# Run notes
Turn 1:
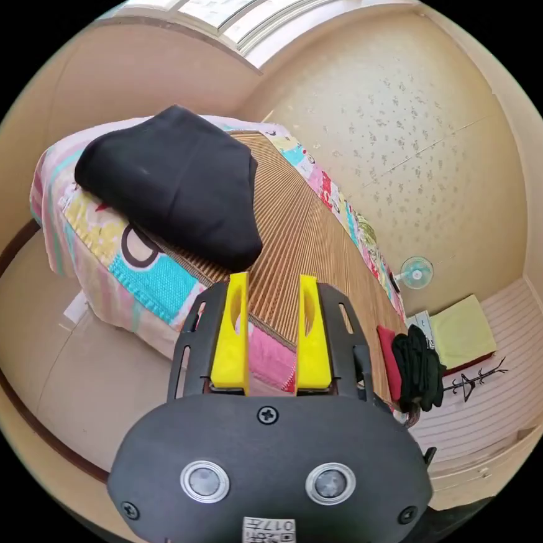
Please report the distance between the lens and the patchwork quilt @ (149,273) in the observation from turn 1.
About 0.24 meters
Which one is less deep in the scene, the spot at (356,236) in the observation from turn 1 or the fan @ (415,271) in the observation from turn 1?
The spot at (356,236) in the observation from turn 1
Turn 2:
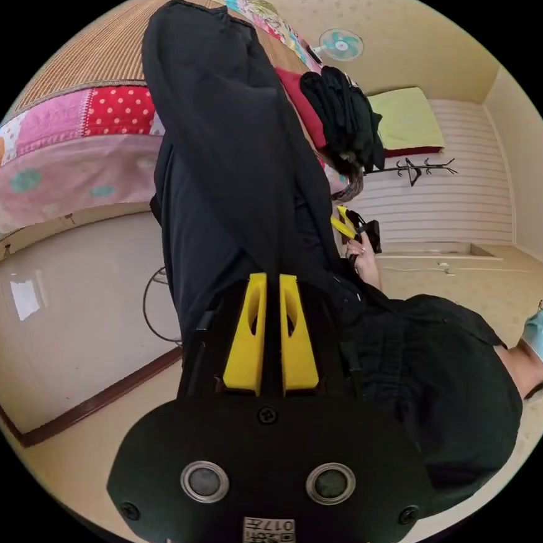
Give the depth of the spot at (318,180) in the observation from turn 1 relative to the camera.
About 1.26 meters
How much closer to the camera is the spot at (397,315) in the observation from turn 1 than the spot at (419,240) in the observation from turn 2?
0.87 meters
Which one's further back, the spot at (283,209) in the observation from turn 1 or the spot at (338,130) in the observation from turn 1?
The spot at (338,130) in the observation from turn 1
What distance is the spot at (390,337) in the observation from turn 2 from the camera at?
About 0.24 meters
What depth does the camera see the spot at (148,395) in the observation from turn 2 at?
About 0.61 meters
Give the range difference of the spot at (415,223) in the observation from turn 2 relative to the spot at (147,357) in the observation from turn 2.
About 1.40 meters
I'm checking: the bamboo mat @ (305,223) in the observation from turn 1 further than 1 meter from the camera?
No
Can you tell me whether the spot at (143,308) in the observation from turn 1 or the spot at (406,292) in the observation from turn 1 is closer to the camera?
The spot at (143,308) in the observation from turn 1
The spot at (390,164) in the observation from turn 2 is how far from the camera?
About 2.07 meters
